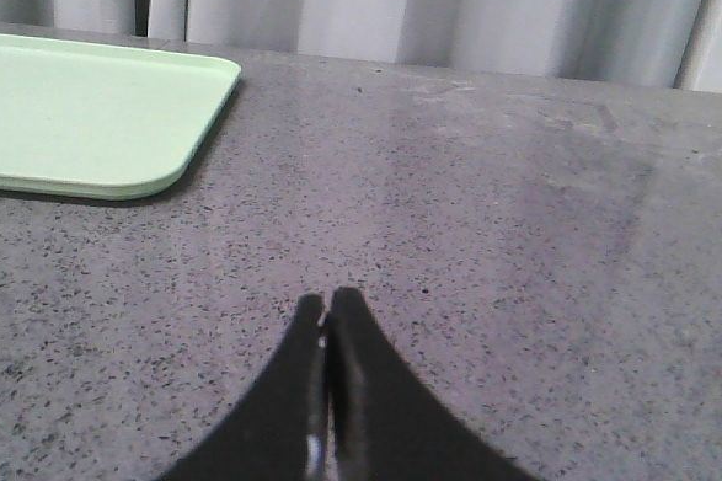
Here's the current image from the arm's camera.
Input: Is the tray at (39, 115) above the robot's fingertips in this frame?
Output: yes
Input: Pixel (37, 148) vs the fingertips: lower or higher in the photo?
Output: higher
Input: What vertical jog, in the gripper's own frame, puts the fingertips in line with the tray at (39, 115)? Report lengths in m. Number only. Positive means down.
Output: 0.038
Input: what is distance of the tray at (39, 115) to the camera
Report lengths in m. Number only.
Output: 0.412
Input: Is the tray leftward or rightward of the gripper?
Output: left
